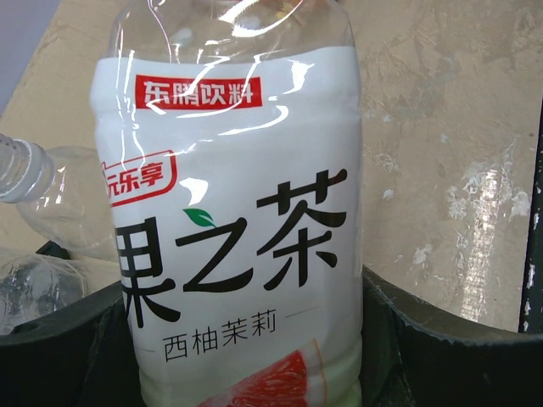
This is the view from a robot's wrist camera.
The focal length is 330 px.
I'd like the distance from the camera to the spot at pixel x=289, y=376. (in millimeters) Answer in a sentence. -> The picture puts the spot at pixel x=289, y=376 at a depth of 85 millimetres.
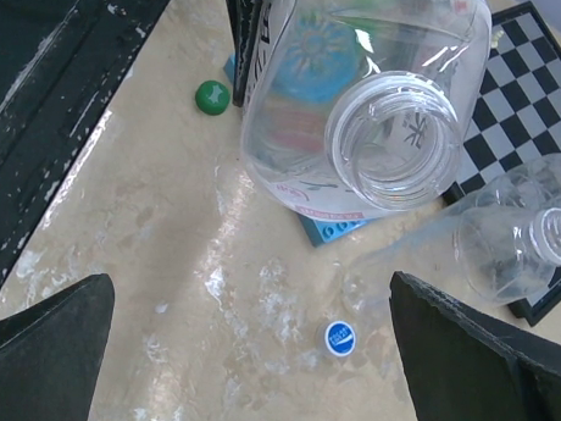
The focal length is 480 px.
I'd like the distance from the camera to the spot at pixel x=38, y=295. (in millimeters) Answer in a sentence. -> The picture puts the spot at pixel x=38, y=295 at a depth of 325 millimetres.
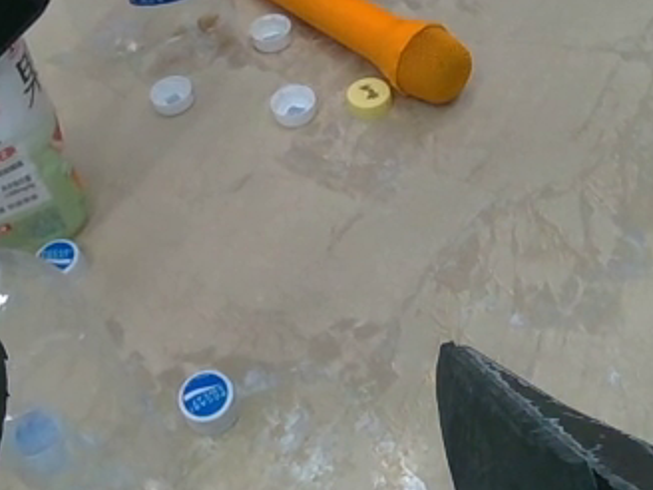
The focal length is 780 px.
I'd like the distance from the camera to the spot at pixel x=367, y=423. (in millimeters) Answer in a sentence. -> The picture puts the spot at pixel x=367, y=423 at a depth of 394 millimetres.
